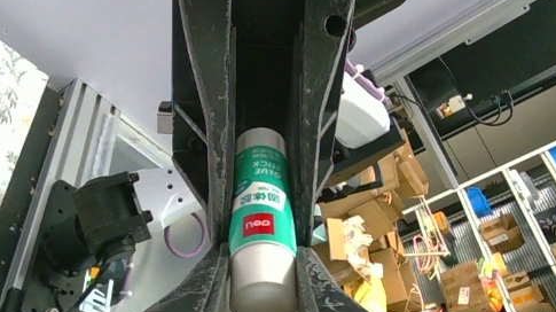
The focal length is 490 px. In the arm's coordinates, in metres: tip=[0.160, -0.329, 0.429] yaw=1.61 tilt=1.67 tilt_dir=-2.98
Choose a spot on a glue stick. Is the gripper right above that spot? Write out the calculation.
Glue stick: at (260, 228)
Going straight down, the gripper lands at: (261, 256)
Gap right in the image ≈ -0.012 m
Gap up in the image ≈ -0.003 m
Image right, in the arm's axes = (cos(yaw), sin(yaw)) = (cos(1.61), sin(1.61)) = (-0.039, 0.999)
Image up, in the arm's axes = (-sin(yaw), cos(yaw)) = (-0.999, -0.039)
Move = gap right · image right + gap up · image up = -0.012 · (-0.039, 0.999) + (-0.003) · (-0.999, -0.039) = (0.003, -0.012) m
Goal = tip + move = (0.160, -0.329) + (0.003, -0.012) = (0.163, -0.341) m
Distance to move = √(0.003² + (-0.012)²) = 0.012 m
Lined up (within 0.02 m)? 0.012 < 0.02, so yes
